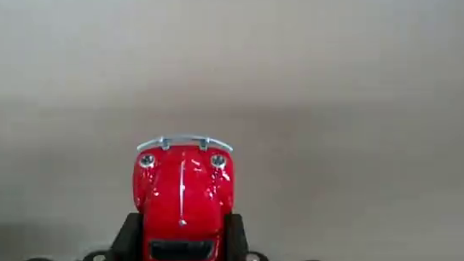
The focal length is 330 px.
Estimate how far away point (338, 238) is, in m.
0.344
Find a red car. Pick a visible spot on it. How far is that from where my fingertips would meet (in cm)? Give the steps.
Where the fingertips would meet: pixel (186, 230), depth ≈ 15.6 cm
Red car: pixel (183, 173), depth ≈ 13.6 cm
Forward = object depth - fingertip depth = 13.6 - 15.6 = -2.0 cm
Right of the fingertips ≈ 0.0 cm
Down from the fingertips ≈ -3.0 cm
Total distance = √(forward² + right² + down²) = √((-2.0)² + 0.0² + (-3.0)²) = 3.6 cm
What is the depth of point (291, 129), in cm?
31.2
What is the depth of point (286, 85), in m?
0.301
